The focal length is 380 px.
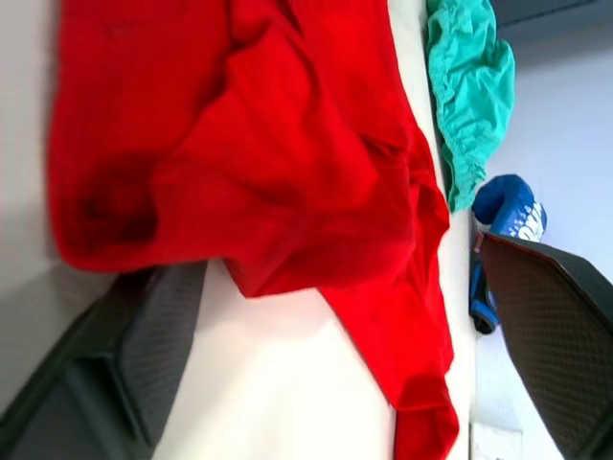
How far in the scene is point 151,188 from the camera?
71 mm

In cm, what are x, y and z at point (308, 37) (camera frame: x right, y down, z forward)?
(0.0, -6.8, 13.5)

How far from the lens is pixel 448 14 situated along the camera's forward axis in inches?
16.14

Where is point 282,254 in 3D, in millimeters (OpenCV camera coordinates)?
(-6, 7, 92)

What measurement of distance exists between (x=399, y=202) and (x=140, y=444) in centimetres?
11.8

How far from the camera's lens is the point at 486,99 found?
0.436 metres

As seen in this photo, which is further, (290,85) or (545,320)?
(290,85)

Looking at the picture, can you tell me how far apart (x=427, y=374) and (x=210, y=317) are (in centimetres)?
18.5

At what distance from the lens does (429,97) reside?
40.7 centimetres

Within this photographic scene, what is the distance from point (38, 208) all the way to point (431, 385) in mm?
235

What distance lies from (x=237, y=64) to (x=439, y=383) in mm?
224

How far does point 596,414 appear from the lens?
0.061 meters

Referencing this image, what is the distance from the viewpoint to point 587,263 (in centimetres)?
7.1

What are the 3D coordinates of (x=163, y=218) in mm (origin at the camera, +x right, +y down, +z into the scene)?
(-26, -2, 68)

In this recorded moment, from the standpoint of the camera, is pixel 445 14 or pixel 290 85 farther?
pixel 445 14

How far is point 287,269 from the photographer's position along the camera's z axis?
0.098m

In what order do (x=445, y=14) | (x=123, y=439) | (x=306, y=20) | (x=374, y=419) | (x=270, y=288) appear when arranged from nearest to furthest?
(x=123, y=439) → (x=270, y=288) → (x=306, y=20) → (x=374, y=419) → (x=445, y=14)

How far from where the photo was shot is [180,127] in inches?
3.22

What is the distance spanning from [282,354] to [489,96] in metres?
0.426

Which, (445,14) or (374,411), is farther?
(445,14)

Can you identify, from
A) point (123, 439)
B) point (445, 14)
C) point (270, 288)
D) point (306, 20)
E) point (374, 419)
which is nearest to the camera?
point (123, 439)

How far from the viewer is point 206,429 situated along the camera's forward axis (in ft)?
0.299
